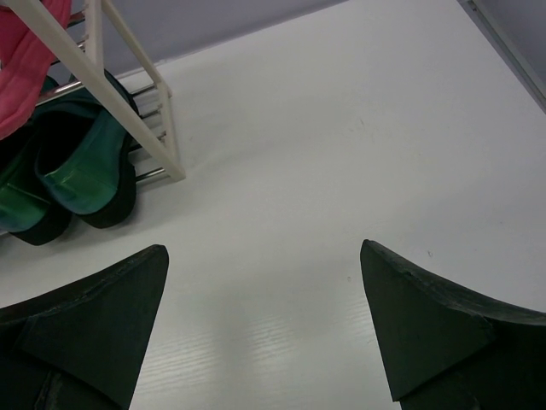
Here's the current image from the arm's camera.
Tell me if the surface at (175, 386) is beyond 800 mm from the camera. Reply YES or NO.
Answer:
NO
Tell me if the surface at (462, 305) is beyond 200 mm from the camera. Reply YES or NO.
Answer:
NO
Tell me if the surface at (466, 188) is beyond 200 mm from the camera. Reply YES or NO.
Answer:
YES
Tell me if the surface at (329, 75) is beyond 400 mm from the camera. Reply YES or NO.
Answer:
YES
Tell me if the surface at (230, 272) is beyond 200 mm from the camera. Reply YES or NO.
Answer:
YES
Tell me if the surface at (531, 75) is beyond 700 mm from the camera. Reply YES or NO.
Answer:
NO
